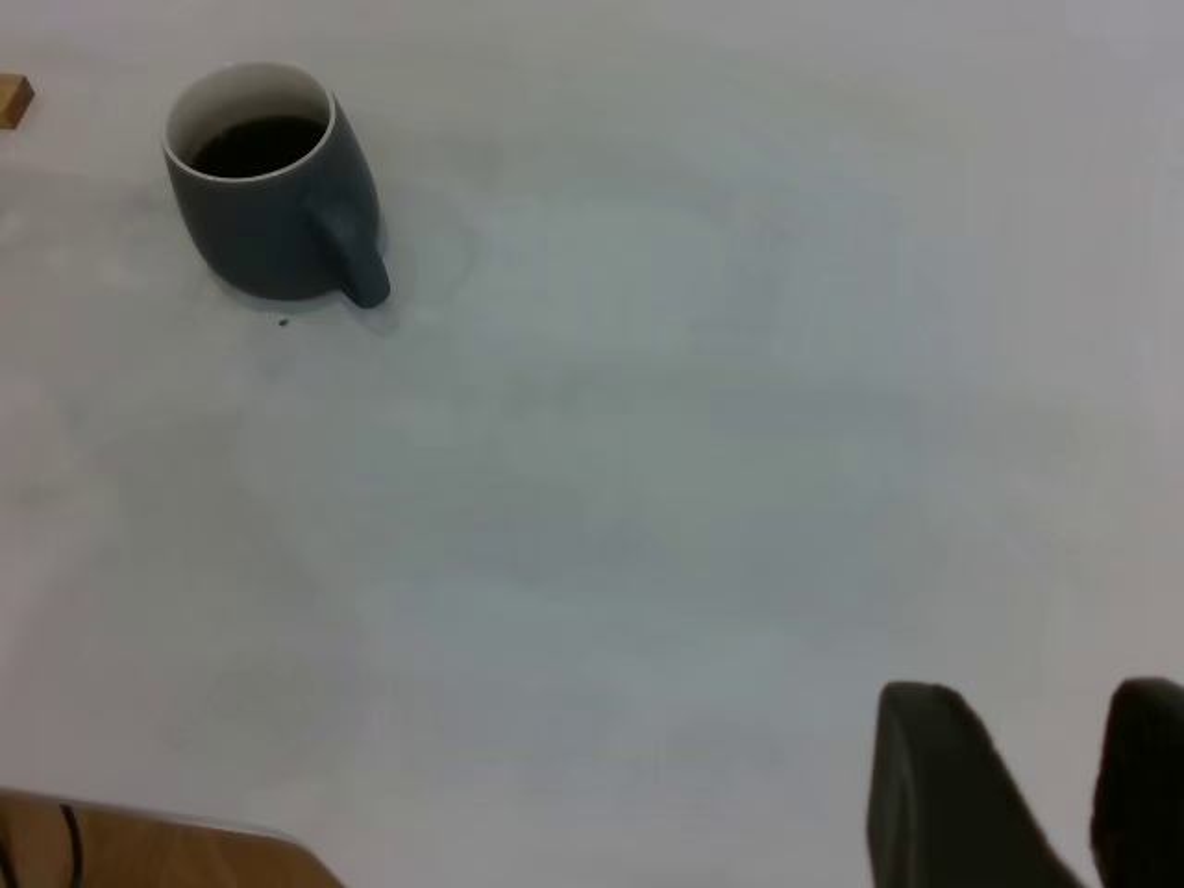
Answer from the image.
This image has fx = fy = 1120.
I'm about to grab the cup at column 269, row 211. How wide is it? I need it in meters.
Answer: 0.091 m or so.
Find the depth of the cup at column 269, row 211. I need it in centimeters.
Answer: Somewhere near 53.3 cm.
